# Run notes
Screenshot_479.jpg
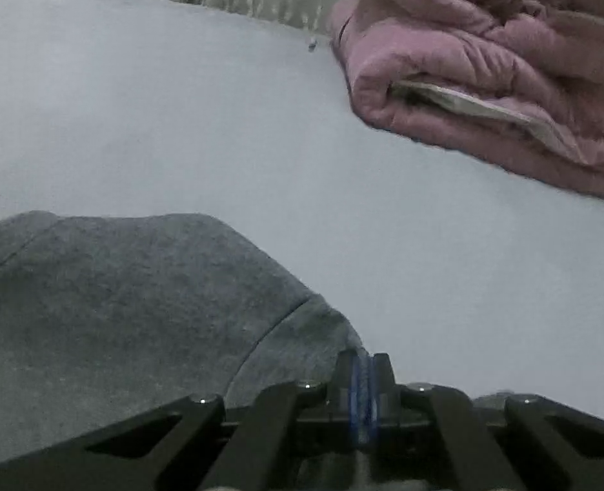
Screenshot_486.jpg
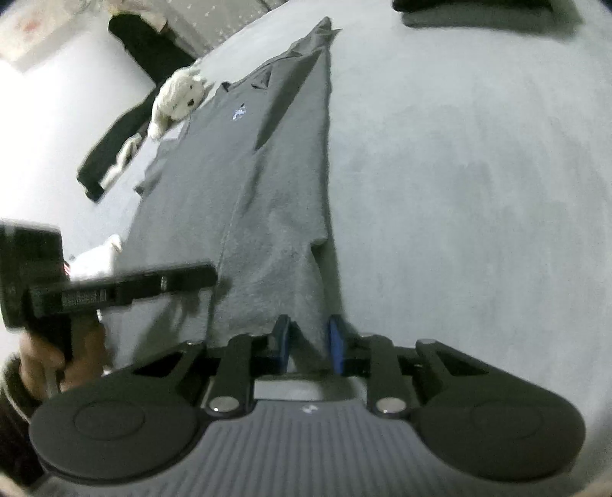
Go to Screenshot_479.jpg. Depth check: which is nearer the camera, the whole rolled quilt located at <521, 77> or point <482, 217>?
point <482, 217>

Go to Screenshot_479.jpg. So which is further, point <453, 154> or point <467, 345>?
point <453, 154>

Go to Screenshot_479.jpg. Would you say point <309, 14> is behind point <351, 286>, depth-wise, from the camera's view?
yes

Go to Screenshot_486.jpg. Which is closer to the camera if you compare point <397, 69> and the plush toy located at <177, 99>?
point <397, 69>

